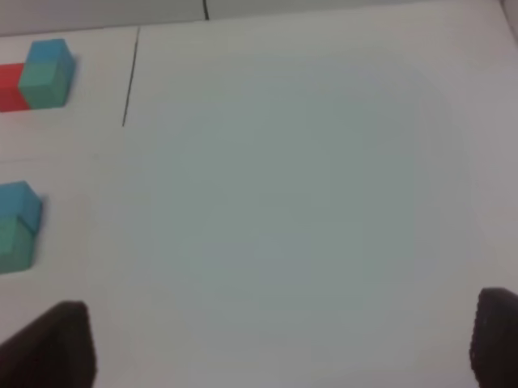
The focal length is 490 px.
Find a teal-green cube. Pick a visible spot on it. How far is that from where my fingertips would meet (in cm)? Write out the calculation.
Where the fingertips would meet: at (270, 317), depth: about 12.0 cm
Teal-green cube: at (17, 238), depth: about 44.7 cm
Ahead = object depth - fingertip depth = 44.7 - 12.0 = 32.7 cm
Right of the fingertips: about -22.1 cm
Down from the fingertips: about 1.0 cm
Distance = sqrt(ahead^2 + right^2 + down^2) = sqrt(32.7^2 + (-22.1)^2 + 1.0^2) = 39.5 cm
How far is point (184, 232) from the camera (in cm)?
47.8
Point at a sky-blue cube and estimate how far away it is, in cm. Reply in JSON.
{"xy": [53, 50], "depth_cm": 58.9}
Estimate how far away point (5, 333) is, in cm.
43.1
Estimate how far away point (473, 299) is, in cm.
42.4
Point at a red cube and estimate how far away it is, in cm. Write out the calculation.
Position in the image: (11, 99)
Edge pixels: (10, 63), (15, 110)
Span in the image = sqrt((15 - 10)^2 + (110 - 63)^2) = 47 px
Real span: about 5.4 cm
Distance from the camera = focal length * real span / span in the image = 490 * 5.4 / 47 = 56.3 cm
